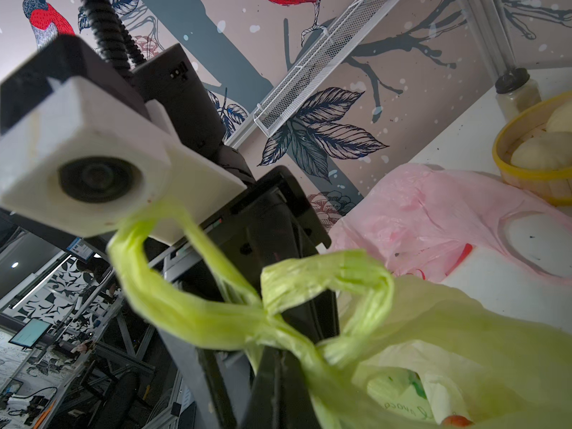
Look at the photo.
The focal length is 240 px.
The pink bag at (433, 222) sits 19 inches from the camera.
Between the spot at (266, 179) and the spot at (407, 24), the one lying at greater depth is the spot at (407, 24).
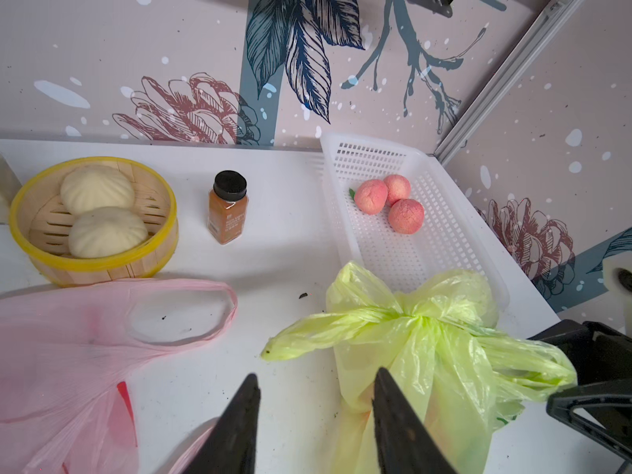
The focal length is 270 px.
The yellow steamer at (99, 268) sits 11 inches from the camera.
Between the knot at (412, 317) and the pink plastic bag at (38, 349), the one lying at greater depth is the pink plastic bag.
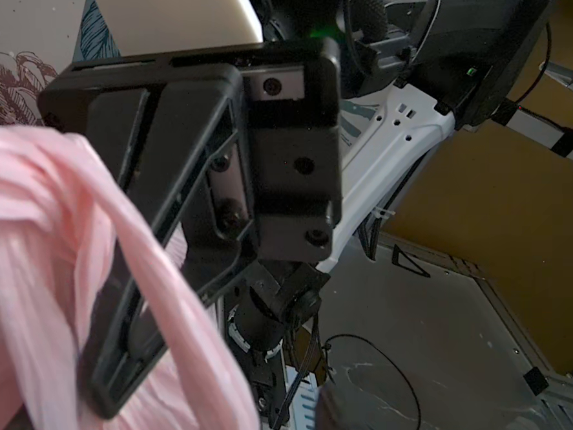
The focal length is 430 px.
The spot at (453, 253) sits 41 inches from the camera.
Between the spot at (135, 310) and the spot at (546, 405), the one lying at greater depth is the spot at (546, 405).
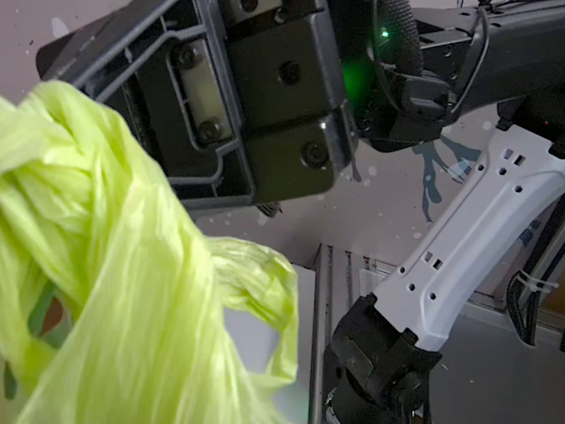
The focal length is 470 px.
The spot at (294, 104) sits 6 inches from the camera.
Between the spot at (556, 240) and the spot at (516, 77), the one lying at greater depth is the spot at (556, 240).
